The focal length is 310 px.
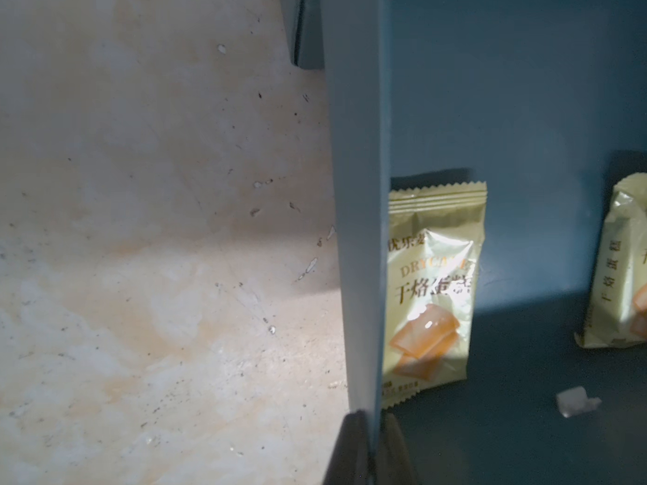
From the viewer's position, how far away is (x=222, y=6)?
161 mm

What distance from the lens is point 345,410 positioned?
0.212 metres

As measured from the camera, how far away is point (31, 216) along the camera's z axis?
163mm

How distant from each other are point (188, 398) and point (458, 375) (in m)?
0.153

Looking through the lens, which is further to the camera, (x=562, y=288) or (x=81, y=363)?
(x=81, y=363)

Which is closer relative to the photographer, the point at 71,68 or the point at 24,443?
the point at 71,68

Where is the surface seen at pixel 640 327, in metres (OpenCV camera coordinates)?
(0.140, 0.035, 0.125)

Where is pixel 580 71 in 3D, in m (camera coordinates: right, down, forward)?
(0.099, -0.062, 0.109)

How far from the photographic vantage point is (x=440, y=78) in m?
0.102

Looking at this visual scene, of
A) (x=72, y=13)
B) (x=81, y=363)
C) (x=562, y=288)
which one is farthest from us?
(x=81, y=363)

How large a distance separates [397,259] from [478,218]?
0.105 ft

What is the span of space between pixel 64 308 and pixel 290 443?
0.147m

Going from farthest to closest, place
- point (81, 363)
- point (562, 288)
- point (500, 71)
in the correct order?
point (81, 363), point (562, 288), point (500, 71)

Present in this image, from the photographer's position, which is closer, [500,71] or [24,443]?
[500,71]

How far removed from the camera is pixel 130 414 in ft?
0.615

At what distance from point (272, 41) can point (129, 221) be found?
4.52 inches

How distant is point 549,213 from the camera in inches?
4.75

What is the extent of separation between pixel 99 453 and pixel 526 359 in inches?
9.00

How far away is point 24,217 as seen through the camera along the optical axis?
0.535 feet

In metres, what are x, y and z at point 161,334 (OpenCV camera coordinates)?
(-0.088, 0.047, 0.183)

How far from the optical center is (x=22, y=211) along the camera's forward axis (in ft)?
0.533

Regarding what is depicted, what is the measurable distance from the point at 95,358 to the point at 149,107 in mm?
125

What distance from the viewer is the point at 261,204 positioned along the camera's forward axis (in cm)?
18.0
